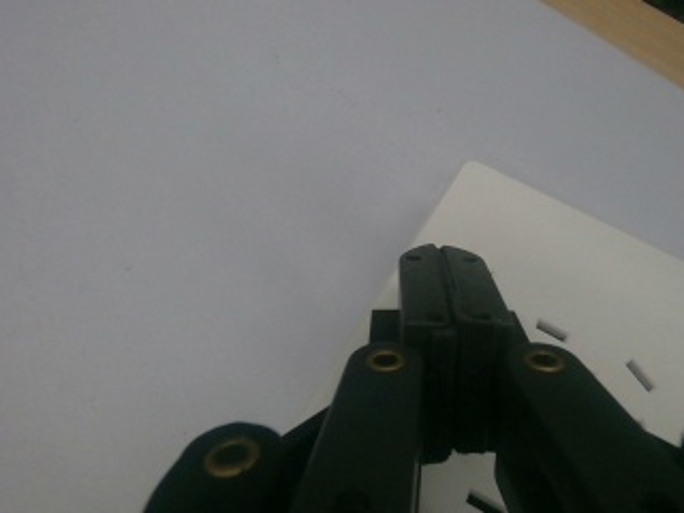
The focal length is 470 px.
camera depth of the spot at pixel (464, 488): 79 mm.
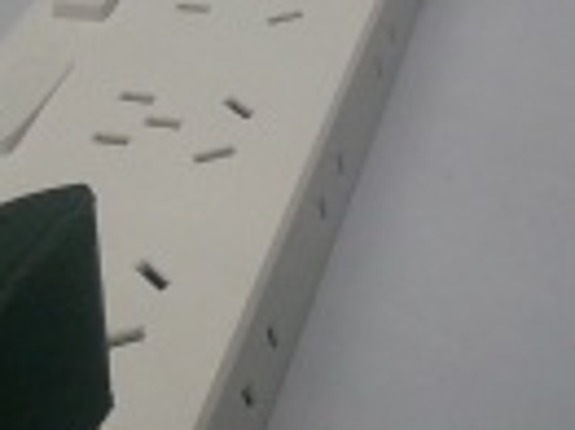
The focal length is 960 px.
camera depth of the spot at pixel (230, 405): 166 mm.
